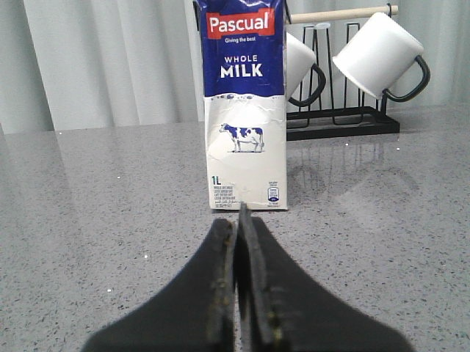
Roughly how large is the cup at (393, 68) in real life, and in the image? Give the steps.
True span: about 11.7 cm
Opposite edges: (355, 34), (419, 92)
Span in the image = sqrt((419 - 355)^2 + (92 - 34)^2) = 86 px
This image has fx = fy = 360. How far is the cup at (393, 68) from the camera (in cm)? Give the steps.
Depth = focal length * true span / span in the image = 360 * 11.7 / 86 = 49.0 cm
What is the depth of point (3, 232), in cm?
35.2
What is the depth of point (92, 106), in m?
0.717
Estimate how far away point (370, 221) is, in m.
0.319
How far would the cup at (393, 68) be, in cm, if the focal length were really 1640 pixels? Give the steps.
Depth = focal length * true span / span in the image = 1640 * 11.7 / 86 = 223.1 cm
